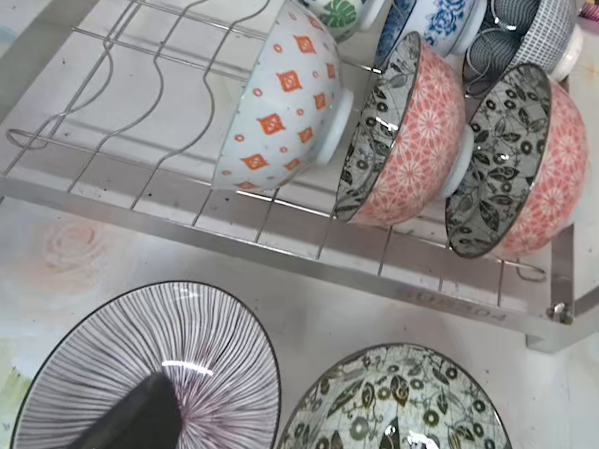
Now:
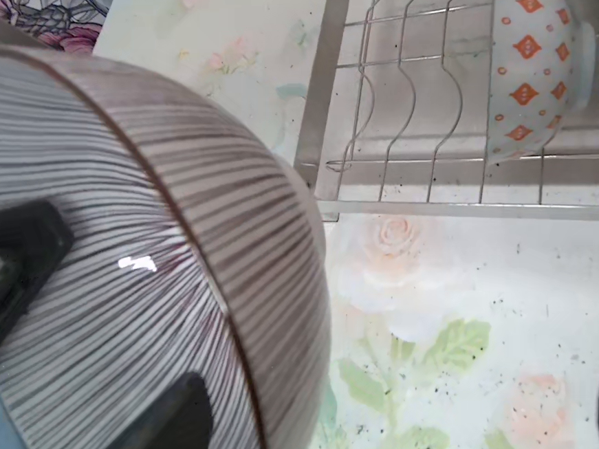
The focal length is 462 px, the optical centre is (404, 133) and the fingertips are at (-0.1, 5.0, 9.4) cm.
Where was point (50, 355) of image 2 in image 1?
out of view
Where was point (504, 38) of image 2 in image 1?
[270, 63]
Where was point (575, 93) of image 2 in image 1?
[320, 144]
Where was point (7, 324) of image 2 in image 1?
out of view
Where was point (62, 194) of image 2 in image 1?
out of view
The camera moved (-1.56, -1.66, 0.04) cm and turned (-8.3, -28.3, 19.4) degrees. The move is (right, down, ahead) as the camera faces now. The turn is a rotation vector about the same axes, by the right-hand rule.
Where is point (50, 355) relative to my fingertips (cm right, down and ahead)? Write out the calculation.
Match in image 1: out of view, so can't triangulate
Depth ≈ 14.2 cm
Right of the camera ≈ -10.9 cm
Down from the camera ≈ 6.4 cm
From the fingertips = (right, down, depth) - fingertips = (-10.9, 6.4, 14.2) - (-0.1, 5.0, 9.4) = (-10.8, 1.4, 4.8) cm
Between the fingers? no
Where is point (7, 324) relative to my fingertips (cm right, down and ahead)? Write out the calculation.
Match in image 1: out of view, so can't triangulate
Depth ≈ 12.9 cm
Right of the camera ≈ -11.1 cm
Down from the camera ≈ 5.0 cm
From the fingertips = (right, down, depth) - fingertips = (-11.1, 5.0, 12.9) - (-0.1, 5.0, 9.4) = (-11.0, 0.0, 3.5) cm
Between the fingers? no
